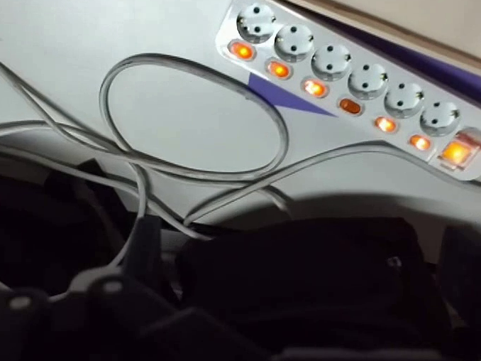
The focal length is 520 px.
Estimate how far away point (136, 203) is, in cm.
67.3
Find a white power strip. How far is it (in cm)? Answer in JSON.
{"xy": [399, 109], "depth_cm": 54.0}
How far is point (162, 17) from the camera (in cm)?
56.1
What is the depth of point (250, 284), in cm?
55.1
